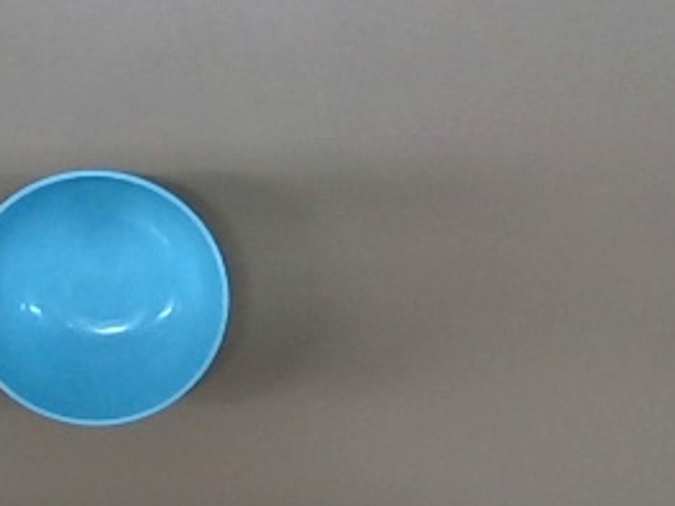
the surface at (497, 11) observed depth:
54.0 cm
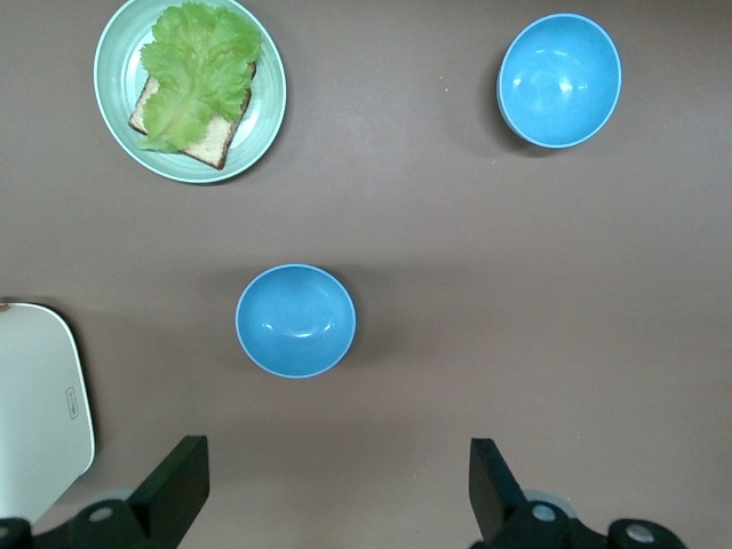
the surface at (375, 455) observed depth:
60.2 cm
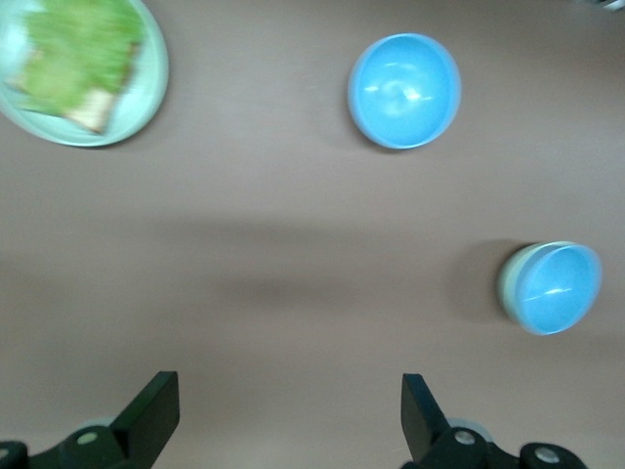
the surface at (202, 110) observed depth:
48.8 cm
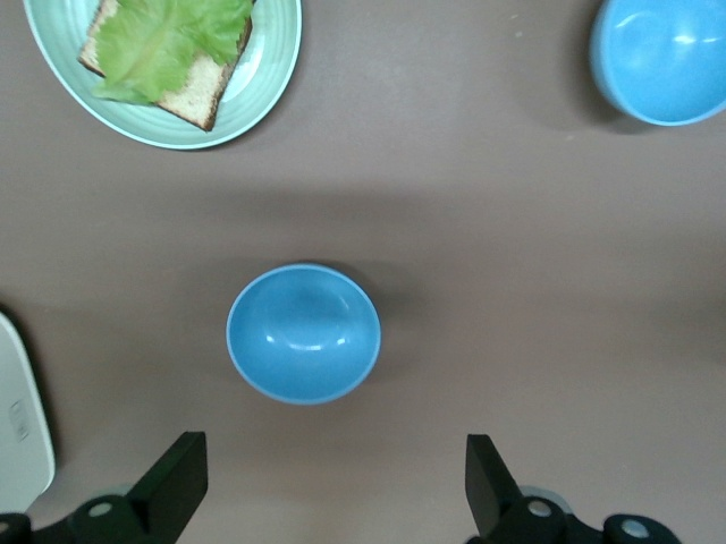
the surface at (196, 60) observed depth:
33.9 cm
